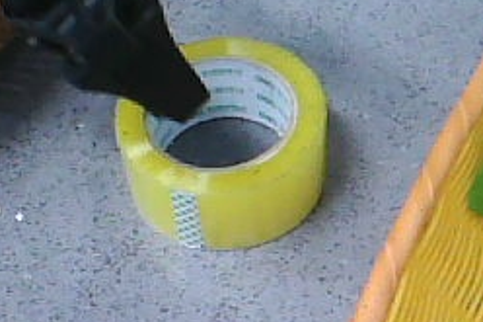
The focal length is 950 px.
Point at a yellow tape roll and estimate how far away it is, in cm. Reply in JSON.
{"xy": [215, 207], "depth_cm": 47.1}
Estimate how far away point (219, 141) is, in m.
0.545
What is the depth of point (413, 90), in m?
0.549
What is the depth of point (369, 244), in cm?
48.7
